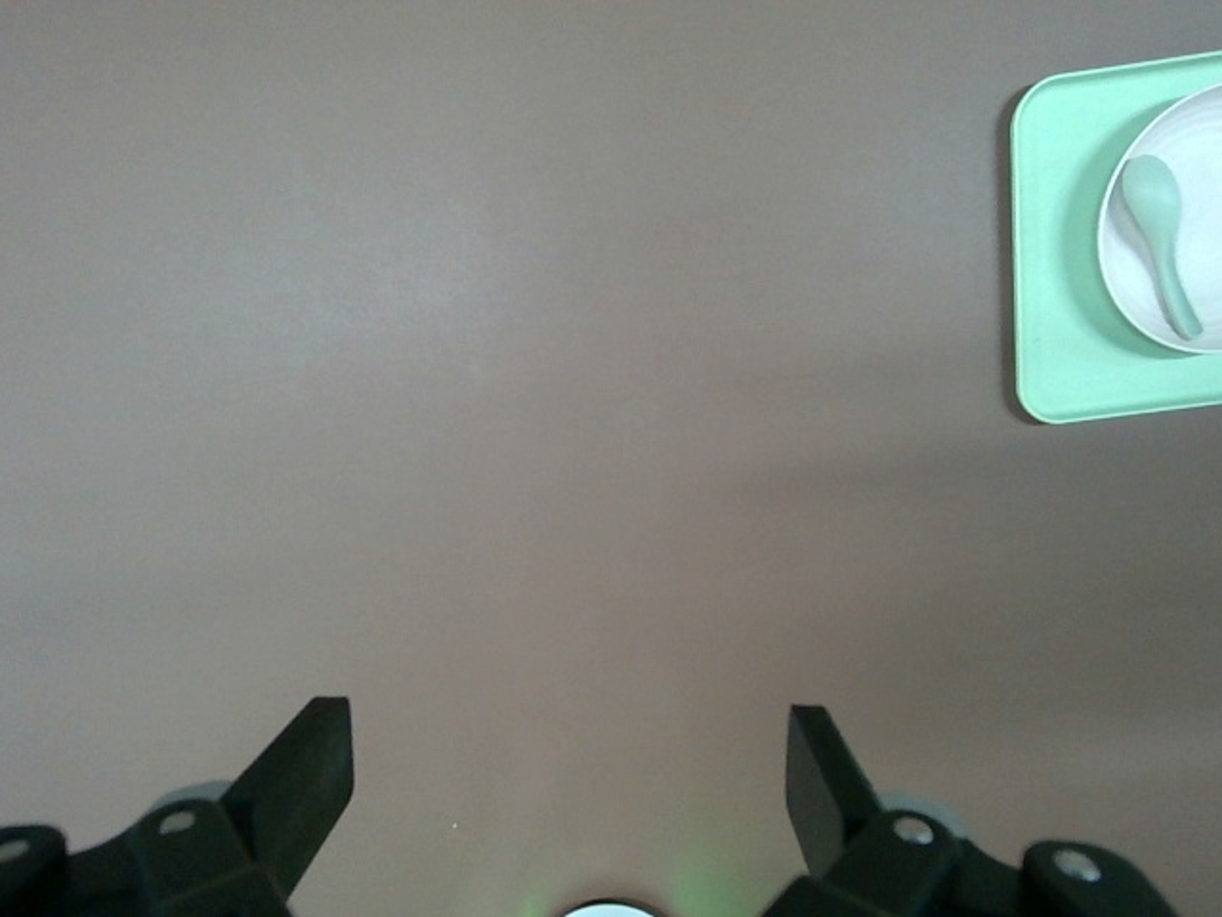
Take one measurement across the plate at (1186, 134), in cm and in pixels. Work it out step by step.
Actual span ≈ 16.9 cm
Opposite edges: (1159, 115), (1159, 342)
Apparent span = 342 - 115 = 227 px
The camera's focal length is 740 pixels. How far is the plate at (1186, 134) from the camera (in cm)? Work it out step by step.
Depth = focal length · actual span / apparent span = 740 · 16.9 / 227 = 55.1 cm
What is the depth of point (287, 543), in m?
0.641
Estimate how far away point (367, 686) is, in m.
0.666
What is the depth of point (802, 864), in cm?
69.2
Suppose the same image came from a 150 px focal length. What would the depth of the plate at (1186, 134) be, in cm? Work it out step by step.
Depth = focal length · actual span / apparent span = 150 · 16.9 / 227 = 11.2 cm
